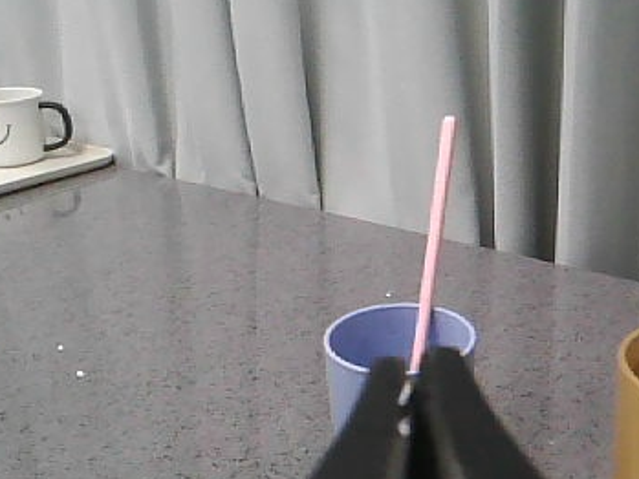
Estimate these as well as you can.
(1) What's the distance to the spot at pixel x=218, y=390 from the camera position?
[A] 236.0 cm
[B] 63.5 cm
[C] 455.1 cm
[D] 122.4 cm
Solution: [B] 63.5 cm
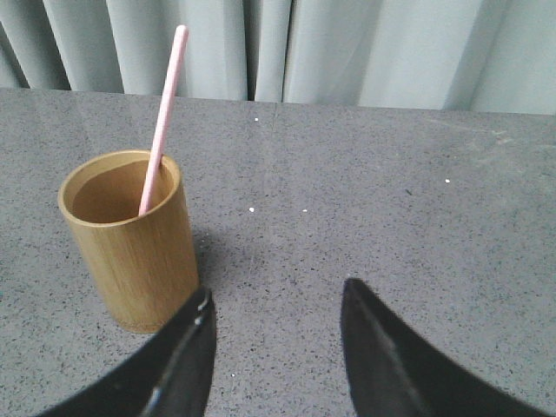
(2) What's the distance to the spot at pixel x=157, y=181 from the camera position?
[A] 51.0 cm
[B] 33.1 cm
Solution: [B] 33.1 cm
